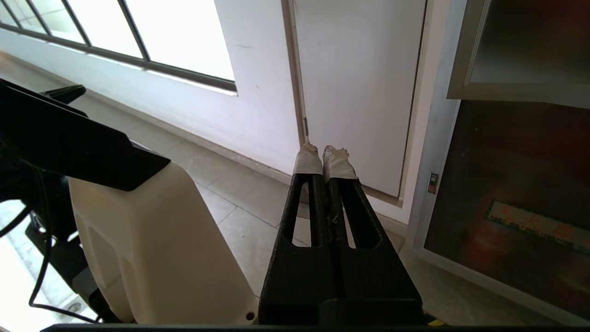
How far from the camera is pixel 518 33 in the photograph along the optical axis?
1.518 ft

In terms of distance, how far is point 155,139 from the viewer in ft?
8.091

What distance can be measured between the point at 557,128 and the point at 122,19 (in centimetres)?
242.0

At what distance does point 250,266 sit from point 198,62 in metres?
1.251

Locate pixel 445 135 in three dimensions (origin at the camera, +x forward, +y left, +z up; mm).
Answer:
(843, -418, 83)

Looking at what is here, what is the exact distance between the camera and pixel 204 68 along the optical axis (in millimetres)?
1840

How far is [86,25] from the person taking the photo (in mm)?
2432

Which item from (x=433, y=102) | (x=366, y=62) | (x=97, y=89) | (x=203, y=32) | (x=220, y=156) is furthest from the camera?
(x=97, y=89)

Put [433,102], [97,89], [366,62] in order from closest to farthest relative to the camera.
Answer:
[433,102] → [366,62] → [97,89]

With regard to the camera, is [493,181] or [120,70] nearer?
[493,181]

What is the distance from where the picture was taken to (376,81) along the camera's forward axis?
1132 mm

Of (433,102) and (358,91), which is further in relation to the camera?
(358,91)

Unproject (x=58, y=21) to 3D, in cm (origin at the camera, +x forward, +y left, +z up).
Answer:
(277.2, 225.7, 134.8)

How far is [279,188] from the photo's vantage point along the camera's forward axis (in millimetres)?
1822

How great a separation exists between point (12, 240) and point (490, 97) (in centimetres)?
243.9

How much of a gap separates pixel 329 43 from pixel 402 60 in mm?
297

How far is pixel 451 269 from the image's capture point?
3.737 feet

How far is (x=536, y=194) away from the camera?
781 millimetres

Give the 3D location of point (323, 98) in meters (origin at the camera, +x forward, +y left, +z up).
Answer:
(1.343, -0.116, 0.300)

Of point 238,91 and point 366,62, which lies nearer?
point 366,62

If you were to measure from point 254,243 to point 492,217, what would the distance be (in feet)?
3.578

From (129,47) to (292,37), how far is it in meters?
1.621

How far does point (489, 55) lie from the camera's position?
19.41 inches
